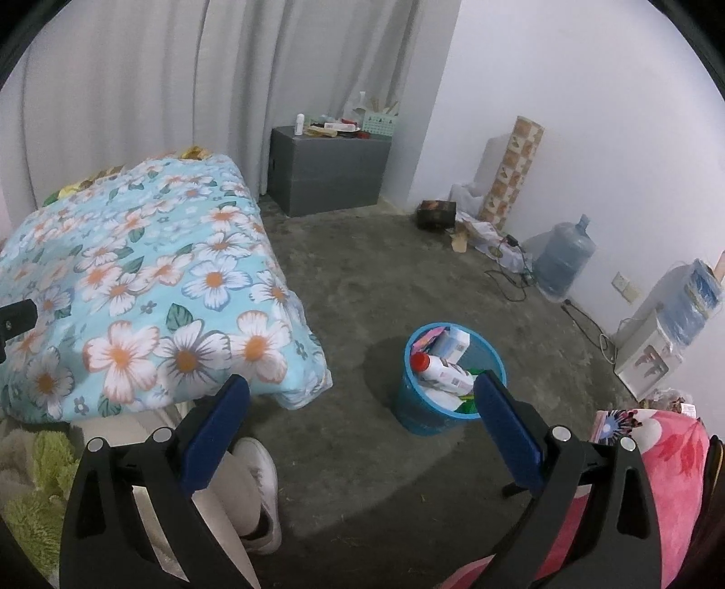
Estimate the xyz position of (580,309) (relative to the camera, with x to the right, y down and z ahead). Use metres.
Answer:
(1.291, 0.068, 1.264)

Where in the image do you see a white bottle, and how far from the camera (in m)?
(446, 370), 0.561 m

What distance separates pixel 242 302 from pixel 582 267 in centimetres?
157.1

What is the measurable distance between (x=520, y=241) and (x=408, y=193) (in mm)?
759

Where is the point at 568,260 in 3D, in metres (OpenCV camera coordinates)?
(1.064, -0.193, 1.133)

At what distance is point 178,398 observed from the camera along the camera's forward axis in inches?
6.95

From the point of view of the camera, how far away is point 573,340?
105.0cm

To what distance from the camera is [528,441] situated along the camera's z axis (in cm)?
6.5

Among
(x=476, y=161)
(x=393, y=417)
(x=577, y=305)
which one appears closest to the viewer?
(x=393, y=417)

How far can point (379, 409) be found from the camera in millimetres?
697

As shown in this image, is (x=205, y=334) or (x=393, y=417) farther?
(x=393, y=417)

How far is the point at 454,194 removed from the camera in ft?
5.322

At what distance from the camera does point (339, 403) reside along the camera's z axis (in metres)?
0.688

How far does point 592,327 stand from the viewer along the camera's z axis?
1164 mm

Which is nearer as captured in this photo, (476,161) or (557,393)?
(557,393)

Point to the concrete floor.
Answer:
(362, 272)

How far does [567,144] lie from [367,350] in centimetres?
152.7

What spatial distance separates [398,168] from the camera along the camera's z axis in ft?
4.833

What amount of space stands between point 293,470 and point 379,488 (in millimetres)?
202

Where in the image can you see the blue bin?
[446,399]
